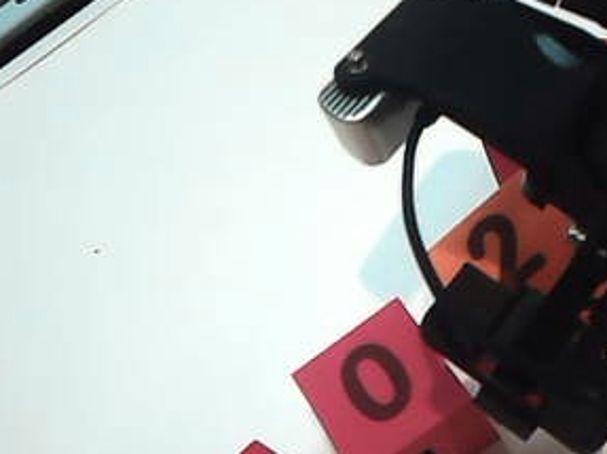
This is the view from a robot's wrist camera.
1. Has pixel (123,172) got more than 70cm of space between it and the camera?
No
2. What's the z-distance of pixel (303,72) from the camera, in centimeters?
50.0cm
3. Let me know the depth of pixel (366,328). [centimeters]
35.9cm
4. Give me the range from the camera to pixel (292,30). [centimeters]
51.8cm
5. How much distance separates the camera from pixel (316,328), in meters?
0.425m
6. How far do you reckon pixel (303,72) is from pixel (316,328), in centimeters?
14.6cm
